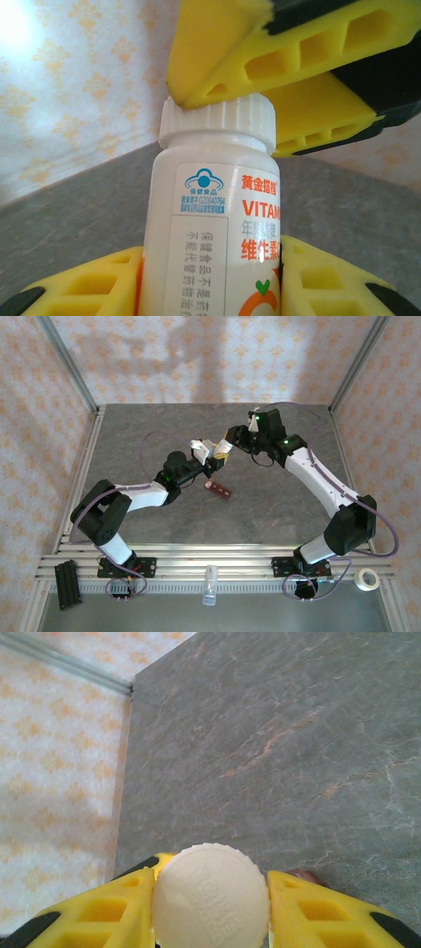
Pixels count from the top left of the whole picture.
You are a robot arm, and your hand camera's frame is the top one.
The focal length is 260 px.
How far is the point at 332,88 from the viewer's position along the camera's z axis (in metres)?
0.108

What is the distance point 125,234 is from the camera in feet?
1.241

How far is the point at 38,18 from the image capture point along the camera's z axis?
0.394 metres

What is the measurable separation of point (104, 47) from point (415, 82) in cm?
51.5

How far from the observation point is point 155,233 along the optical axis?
68 mm

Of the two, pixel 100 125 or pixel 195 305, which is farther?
pixel 100 125

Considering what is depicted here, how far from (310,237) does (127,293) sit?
375 millimetres

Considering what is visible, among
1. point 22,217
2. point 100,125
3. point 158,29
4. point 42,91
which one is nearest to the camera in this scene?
point 22,217

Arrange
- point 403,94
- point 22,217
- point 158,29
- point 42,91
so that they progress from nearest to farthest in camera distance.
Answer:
point 403,94
point 22,217
point 42,91
point 158,29

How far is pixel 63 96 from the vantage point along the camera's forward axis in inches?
18.03

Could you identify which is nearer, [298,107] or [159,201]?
[159,201]

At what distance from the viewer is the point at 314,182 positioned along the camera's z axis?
518mm

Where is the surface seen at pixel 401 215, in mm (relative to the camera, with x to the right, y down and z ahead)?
(330, 96, 435)

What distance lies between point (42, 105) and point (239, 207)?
482mm

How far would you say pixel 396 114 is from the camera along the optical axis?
0.100 m

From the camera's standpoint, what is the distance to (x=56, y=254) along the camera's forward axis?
1.127 feet

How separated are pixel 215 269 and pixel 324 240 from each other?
373 millimetres

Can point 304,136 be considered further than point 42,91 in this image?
No

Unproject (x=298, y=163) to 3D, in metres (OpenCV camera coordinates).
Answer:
(0.209, 0.010, 0.588)

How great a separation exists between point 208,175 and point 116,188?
1.474 ft

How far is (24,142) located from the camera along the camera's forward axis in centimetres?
43.1

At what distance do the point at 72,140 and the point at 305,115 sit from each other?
0.493 m

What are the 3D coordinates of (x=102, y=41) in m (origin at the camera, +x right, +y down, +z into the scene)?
(-0.197, -0.222, 0.485)
